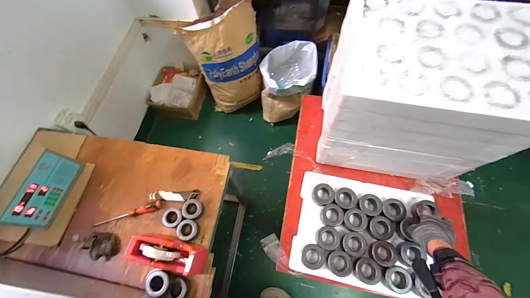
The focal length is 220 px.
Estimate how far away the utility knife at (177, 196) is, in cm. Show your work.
Opposite edges: (148, 196), (198, 195)
Physical size across the line of sight ≈ 16.3 cm
Size in pixels = √((198 - 148)² + (196 - 195)²) = 50 px
Distance from the camera = focal length × physical size / size in pixels = 220 × 16.3 / 50 = 71.7 cm
